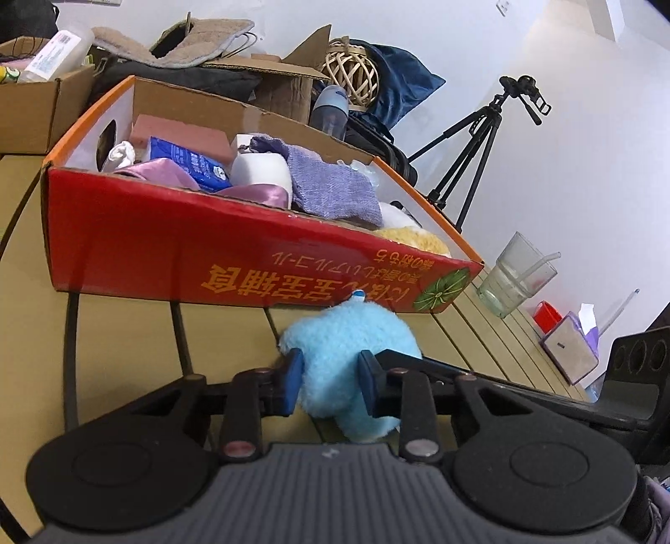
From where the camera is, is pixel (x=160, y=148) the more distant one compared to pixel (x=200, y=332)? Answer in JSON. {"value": true}
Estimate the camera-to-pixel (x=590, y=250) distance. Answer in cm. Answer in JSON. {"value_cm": 150.9}
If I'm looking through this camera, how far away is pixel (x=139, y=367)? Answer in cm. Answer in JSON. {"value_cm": 12.1}
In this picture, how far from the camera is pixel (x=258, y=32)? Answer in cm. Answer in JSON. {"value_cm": 58.0}
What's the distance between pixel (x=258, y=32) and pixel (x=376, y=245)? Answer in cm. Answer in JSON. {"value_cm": 75.2}
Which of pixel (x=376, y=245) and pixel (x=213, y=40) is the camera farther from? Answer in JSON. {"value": "pixel (x=213, y=40)"}
